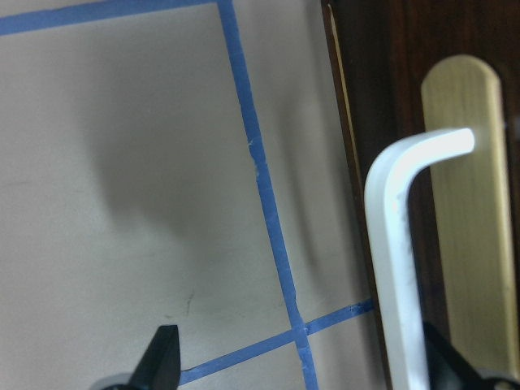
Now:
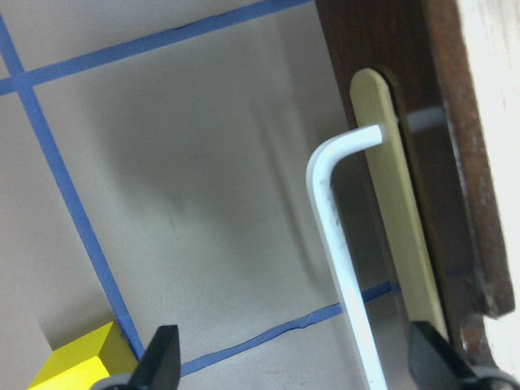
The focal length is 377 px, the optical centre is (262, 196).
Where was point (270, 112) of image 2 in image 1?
[117, 136]
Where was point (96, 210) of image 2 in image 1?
out of view
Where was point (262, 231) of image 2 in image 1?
[99, 279]
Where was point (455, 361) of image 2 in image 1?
on the gripper
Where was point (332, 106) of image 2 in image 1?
[199, 136]
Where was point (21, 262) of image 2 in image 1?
out of view
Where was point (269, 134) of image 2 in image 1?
[115, 163]
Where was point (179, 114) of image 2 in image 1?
out of view
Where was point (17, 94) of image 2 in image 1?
out of view
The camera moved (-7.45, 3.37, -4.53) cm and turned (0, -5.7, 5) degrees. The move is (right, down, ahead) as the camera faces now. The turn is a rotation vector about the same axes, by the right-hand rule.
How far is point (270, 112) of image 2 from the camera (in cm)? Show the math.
Same point in image 1: (117, 136)
Lens distortion: small
With the camera's turn undone = (117, 136) rotated by (0, 5.7, -5) degrees = (154, 149)
Shift in x = 154 − 270 = -116 px
Pixels from centre = 154 − 262 = -108 px
Depth = (focal length × move right − pixels from centre × move ahead) ÷ shift = (377 × (-7.45) − (-108) × (-4.53)) ÷ (-116) = (-2808.65 − 489.24) ÷ (-116) = -3297.89 ÷ (-116) = 28.4 cm
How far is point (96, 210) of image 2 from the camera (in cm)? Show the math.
Same point in image 1: out of view, so can't triangulate
Depth ≈ 27.3 cm
